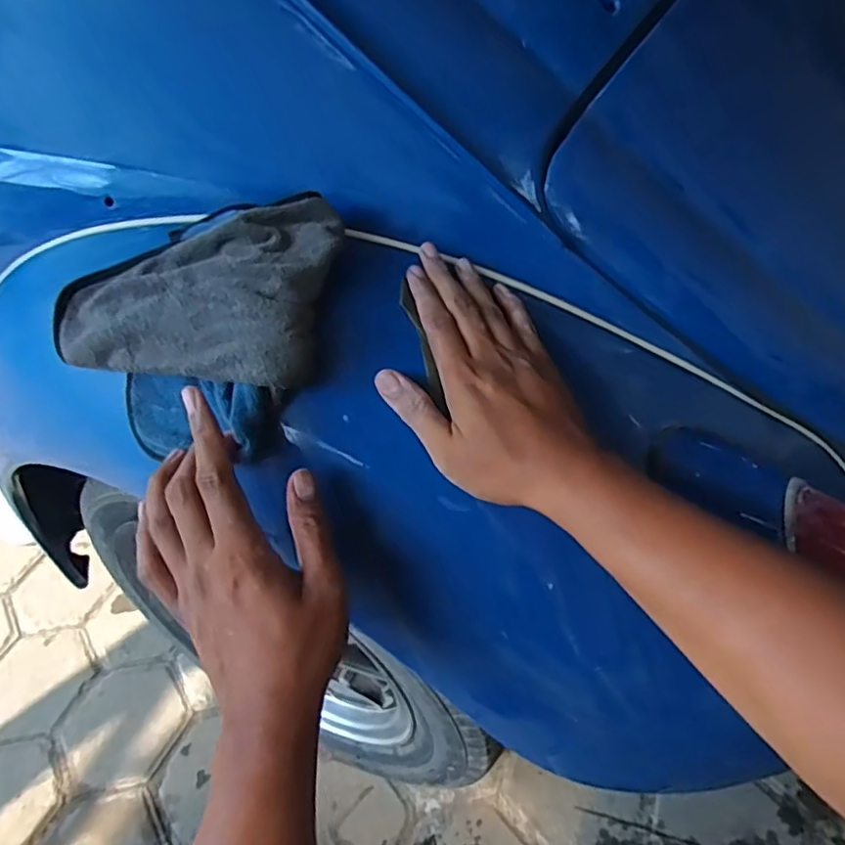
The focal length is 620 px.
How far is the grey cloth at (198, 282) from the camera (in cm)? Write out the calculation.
Opposite edges: (61, 294), (320, 294)
Real size ≈ 19.6 cm
Size in the image = 320 - 61 = 259 px
Distance from the camera = focal length * real size / size in the image = 620 * 19.6 / 259 = 46.9 cm
